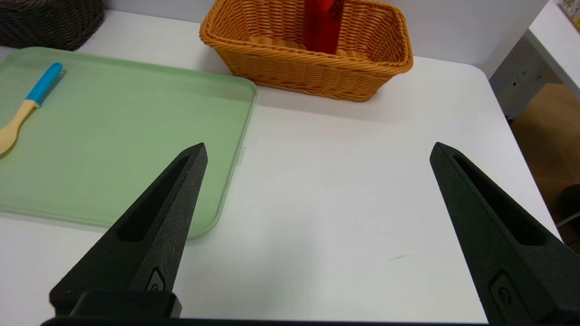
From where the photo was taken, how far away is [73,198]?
323 mm

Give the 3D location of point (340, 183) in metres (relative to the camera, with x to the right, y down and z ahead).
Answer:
(0.060, 0.023, 0.368)

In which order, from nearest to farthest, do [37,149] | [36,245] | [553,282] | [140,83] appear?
[553,282], [36,245], [37,149], [140,83]

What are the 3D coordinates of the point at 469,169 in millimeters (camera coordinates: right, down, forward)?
(61, 1, 100)

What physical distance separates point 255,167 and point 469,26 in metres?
0.45

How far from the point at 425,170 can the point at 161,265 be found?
38.1cm

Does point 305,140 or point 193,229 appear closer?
point 193,229

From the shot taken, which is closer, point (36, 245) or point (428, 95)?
point (36, 245)

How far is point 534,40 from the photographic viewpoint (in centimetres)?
64.4

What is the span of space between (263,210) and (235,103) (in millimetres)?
181

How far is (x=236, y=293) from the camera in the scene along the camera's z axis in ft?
0.92

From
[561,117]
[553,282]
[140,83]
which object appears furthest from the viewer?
[561,117]

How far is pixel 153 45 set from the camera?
0.51 meters

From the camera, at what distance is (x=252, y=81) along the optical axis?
46.1 centimetres

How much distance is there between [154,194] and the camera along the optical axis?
0.288ft

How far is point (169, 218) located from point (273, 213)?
0.842 feet

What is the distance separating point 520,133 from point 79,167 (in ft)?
6.13

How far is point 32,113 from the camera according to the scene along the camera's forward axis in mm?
388

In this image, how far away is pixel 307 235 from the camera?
323 millimetres

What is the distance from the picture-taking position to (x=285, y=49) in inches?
15.00

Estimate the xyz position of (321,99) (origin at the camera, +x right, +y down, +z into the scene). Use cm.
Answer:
(4.5, -10.2, 46.0)

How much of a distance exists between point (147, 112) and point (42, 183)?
146 millimetres

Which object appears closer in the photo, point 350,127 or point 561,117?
point 350,127
